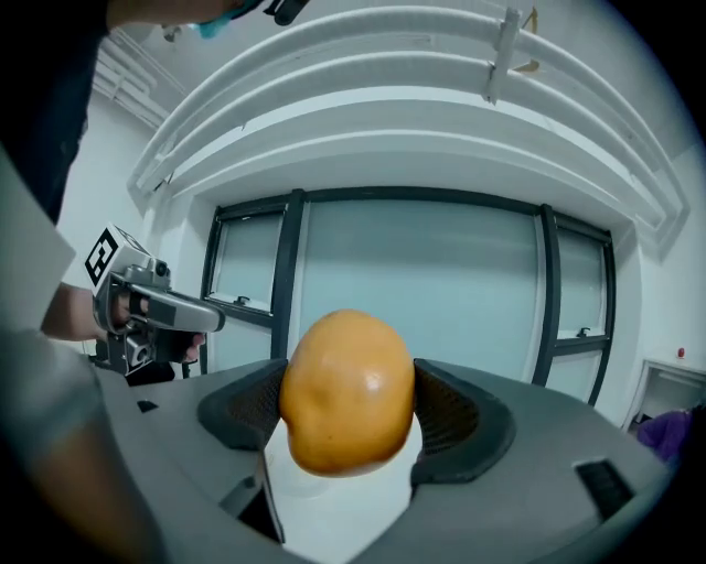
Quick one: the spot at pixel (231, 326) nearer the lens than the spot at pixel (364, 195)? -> No.
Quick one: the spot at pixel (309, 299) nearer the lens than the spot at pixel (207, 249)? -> Yes.
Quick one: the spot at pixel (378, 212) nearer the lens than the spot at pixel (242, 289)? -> Yes.
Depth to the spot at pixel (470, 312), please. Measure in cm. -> 85.0
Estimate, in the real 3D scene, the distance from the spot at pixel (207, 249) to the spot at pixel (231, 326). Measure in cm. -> 74.8
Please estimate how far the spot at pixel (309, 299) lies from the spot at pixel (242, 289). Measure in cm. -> 63.7
